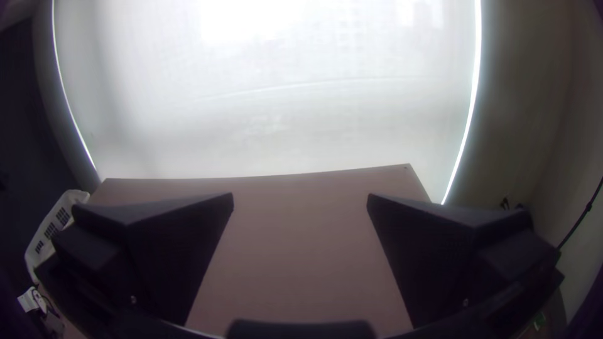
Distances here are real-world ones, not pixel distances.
Going straight from the spot at x=289, y=139 to the spot at x=321, y=207 covers 11.0 inches.
Going straight from the spot at x=247, y=52 to the spot at x=235, y=118 covers 8.4 inches.
Going straight from the spot at x=480, y=179 to the spot at x=167, y=43 covers 54.0 inches.
